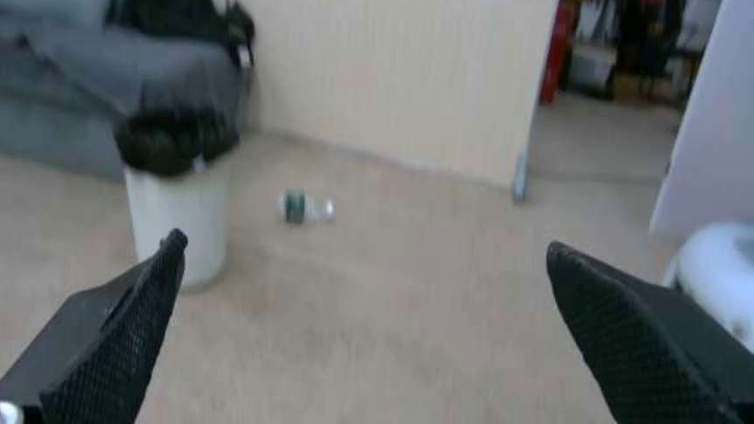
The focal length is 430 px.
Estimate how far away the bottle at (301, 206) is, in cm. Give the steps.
True size ≈ 17.0 cm
Opposite edges: (279, 206), (334, 206)
Size in pixels = 334 - 279 = 55 px
Depth = focal length * true size / size in pixels = 430 * 17.0 / 55 = 132.9 cm
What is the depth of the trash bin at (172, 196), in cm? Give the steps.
True size ≈ 20.1 cm
Opposite edges: (127, 192), (226, 202)
Size in pixels = sqrt((226 - 127)^2 + (202 - 192)^2) = 100 px
Depth = focal length * true size / size in pixels = 430 * 20.1 / 100 = 86.4 cm
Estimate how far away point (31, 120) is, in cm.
136.8
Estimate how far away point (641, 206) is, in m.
1.775
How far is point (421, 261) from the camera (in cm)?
117.4
